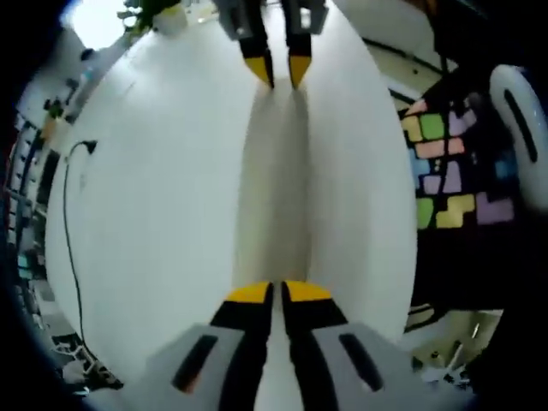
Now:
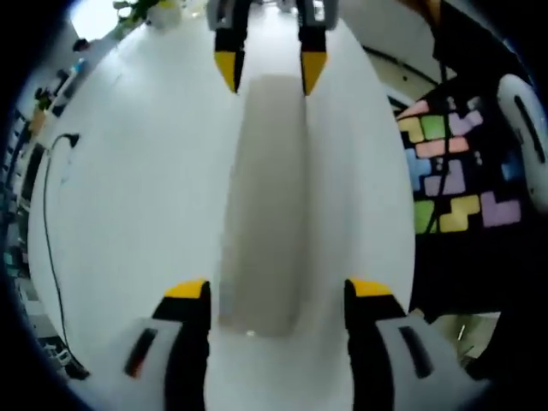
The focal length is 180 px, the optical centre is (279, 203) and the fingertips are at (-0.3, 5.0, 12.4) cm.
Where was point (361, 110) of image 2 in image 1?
[365, 108]
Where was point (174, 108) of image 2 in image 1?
[187, 111]
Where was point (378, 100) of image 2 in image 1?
[381, 97]
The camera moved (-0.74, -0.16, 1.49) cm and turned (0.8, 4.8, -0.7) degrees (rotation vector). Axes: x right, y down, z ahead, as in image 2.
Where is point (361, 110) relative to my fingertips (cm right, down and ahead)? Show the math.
Match in image 1: (365, 108)
Lens distortion: significant, but it mostly cancels in the depth
Without the rotation = (365, 108) rotated by (-0.8, -4.8, 0.7) degrees = (348, 115)
Parallax in x = 348 - 361 = -13 px
Pixels from centre = 348 - 279 = 69 px
Depth = (focal length * move right - pixels from centre * move ahead) / parallax = (180 * (-0.74) - 69 * 1.49) / (-13) = (-133.2 - 102.81) / (-13) = -236.01 / (-13) = 18.2 cm
Right of the camera: about 10.2 cm
Down from the camera: about -11.5 cm
Offset = (right, down, depth) - fingertips = (10.2, -11.5, 18.2) - (-0.3, 5.0, 12.4) = (10.5, -16.5, 5.8) cm
Between the fingers? no
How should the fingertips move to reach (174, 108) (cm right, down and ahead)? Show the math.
Match in image 1: (187, 111)
Lens distortion: too large to triangulate
Estimated depth: about 17.5 cm
Right of the camera: about -13.3 cm
Down from the camera: about -12.1 cm
Offset = (right, down, depth) - fingertips = (-13.3, -12.1, 17.5) - (-0.3, 5.0, 12.4) = (-13.0, -17.1, 5.1) cm
Between the fingers? no
